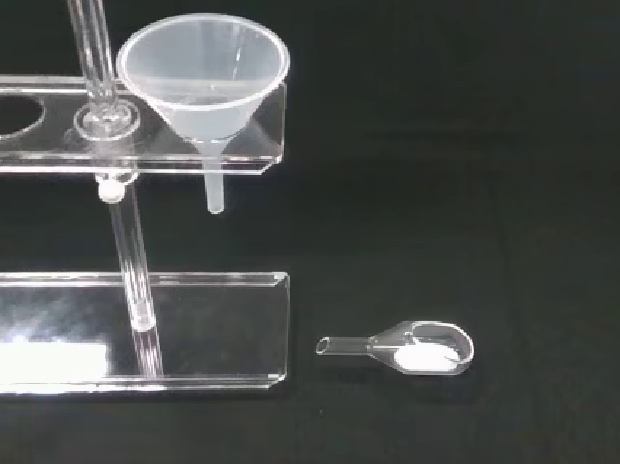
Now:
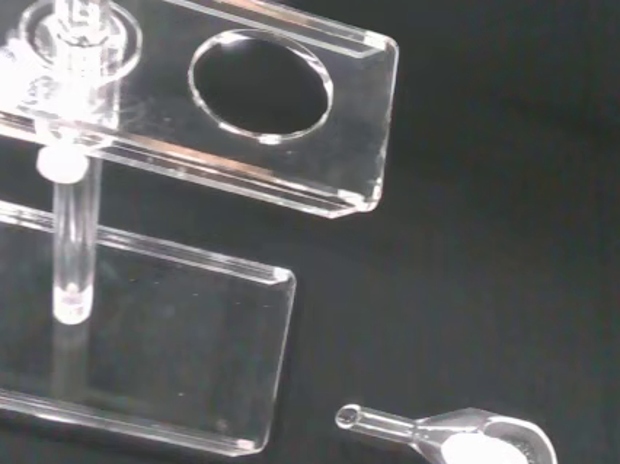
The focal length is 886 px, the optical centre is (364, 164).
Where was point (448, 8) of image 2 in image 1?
[370, 89]
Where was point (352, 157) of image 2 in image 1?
[262, 138]
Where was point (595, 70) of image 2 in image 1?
[487, 104]
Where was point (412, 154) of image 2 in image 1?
[359, 186]
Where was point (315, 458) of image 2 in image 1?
[322, 378]
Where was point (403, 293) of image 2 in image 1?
[367, 271]
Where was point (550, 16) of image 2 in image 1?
[448, 77]
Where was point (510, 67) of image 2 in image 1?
[422, 116]
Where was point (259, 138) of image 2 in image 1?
[211, 143]
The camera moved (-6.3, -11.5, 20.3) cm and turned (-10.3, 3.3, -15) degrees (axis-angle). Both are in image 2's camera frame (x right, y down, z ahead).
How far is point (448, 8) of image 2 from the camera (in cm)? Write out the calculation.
Match in image 1: (370, 89)
Lens distortion: small
Without the rotation = (370, 89) rotated by (10.3, -3.3, 15) degrees = (360, -76)
Parallax in x = 360 - 448 = -88 px
Pixels from centre = 360 - 364 = -4 px
Depth = (focal length * move right - pixels from centre * move ahead) / parallax = (886 * (-6.3) - (-4) * 20.3) / (-88) = (-5581.8 - (-81.2)) / (-88) = -5500.6 / (-88) = 62.5 cm
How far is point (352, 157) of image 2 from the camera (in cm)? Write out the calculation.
Match in image 1: (262, 138)
Lens distortion: small
Without the rotation = (262, 138) rotated by (10.3, -3.3, 15) degrees = (239, -57)
Parallax in y = -57 - 157 = -214 px
Pixels from centre = -57 - 164 = -221 px
Depth = (focal length * move down - pixels from centre * move ahead) / parallax = (886 * (-11.5) - (-221) * 20.3) / (-214) = (-10189 - (-4486.3)) / (-214) = -5702.7 / (-214) = 26.6 cm
